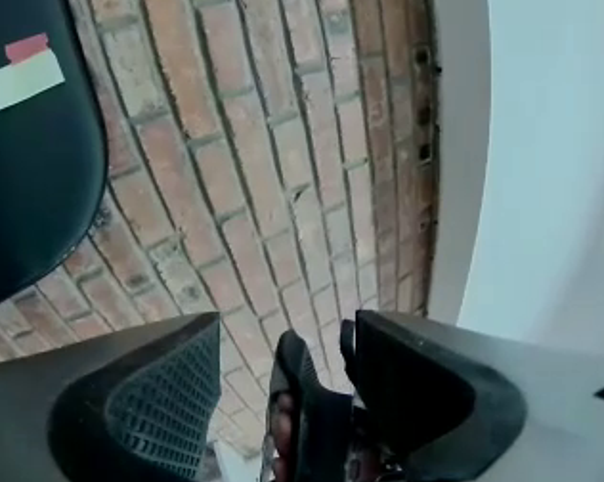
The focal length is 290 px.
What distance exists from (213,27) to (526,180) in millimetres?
649

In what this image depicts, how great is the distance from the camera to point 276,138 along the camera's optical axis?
38.2 cm

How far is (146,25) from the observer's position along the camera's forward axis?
0.237m

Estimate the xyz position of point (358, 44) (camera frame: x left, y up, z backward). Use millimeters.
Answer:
(-88, 284, -359)

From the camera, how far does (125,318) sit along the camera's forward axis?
1.391 feet

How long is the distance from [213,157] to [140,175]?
0.316 ft

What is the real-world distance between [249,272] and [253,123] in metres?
0.245

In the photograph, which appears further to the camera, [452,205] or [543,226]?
[543,226]

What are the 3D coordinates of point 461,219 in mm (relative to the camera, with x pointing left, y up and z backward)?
(-305, 32, -523)

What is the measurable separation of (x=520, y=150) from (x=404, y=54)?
11.21 inches

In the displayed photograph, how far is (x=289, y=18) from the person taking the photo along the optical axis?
0.299m

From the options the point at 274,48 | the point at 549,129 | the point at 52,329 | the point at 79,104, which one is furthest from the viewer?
the point at 549,129

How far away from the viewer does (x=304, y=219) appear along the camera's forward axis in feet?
1.571

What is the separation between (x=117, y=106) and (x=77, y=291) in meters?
0.277

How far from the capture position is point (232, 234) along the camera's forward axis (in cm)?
43.1

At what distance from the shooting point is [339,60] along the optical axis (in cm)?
35.9

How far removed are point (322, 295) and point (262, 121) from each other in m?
0.373

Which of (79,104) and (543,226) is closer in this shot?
(79,104)

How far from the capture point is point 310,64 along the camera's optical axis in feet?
1.133

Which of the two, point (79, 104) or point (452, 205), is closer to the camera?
point (79, 104)

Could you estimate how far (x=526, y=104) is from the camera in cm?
40.0

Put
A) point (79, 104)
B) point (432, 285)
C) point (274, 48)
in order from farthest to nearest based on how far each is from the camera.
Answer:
point (432, 285) → point (274, 48) → point (79, 104)

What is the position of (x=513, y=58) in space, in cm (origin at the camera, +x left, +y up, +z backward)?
(-33.0, 25.8, -33.0)
